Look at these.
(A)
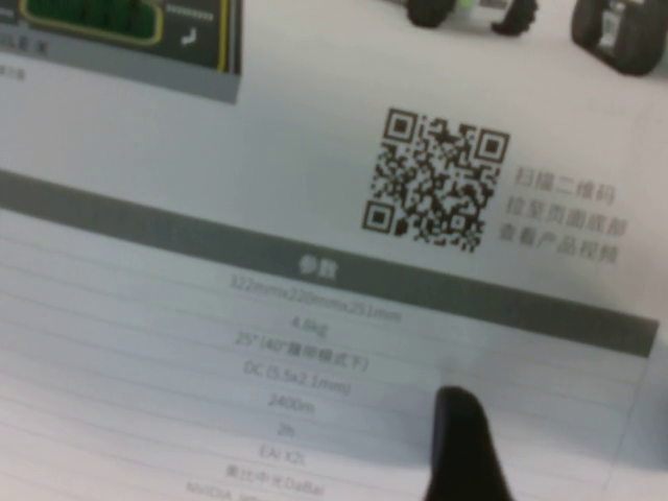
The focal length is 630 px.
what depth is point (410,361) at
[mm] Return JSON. {"estimate_mm": 125}
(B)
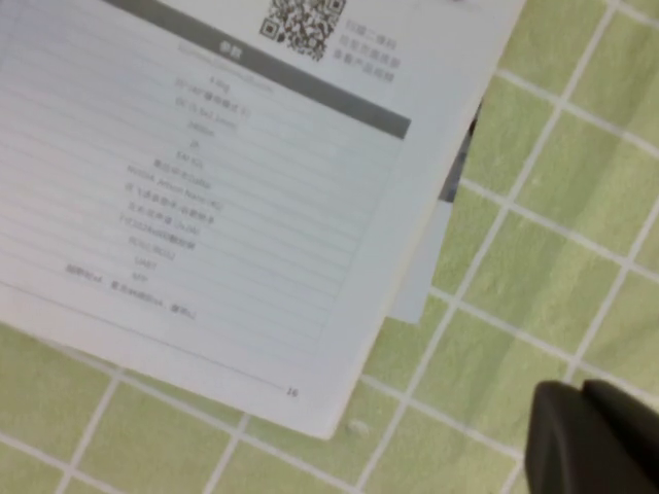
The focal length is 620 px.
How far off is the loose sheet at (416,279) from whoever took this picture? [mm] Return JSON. {"estimate_mm": 224}
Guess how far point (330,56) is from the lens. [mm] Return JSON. {"estimate_mm": 215}
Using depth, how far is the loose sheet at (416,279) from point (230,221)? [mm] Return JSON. {"estimate_mm": 69}
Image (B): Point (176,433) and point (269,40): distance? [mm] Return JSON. {"estimate_mm": 141}
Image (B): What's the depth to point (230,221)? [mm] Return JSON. {"estimate_mm": 214}
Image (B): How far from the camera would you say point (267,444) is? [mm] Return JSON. {"estimate_mm": 226}
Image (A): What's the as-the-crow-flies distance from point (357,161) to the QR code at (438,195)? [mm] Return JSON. {"estimate_mm": 17}
